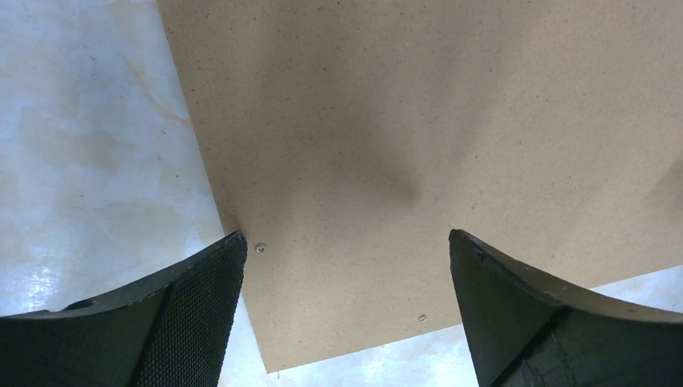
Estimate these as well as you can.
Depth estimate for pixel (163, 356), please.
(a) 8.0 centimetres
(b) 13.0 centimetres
(a) 8.0 centimetres
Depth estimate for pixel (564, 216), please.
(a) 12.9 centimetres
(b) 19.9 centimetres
(b) 19.9 centimetres
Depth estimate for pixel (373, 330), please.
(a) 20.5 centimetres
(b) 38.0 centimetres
(a) 20.5 centimetres
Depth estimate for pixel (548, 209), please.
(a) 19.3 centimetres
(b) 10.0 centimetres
(a) 19.3 centimetres
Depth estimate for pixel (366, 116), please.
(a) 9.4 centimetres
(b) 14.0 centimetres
(b) 14.0 centimetres
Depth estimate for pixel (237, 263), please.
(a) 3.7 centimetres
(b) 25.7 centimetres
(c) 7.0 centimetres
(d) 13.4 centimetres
(d) 13.4 centimetres
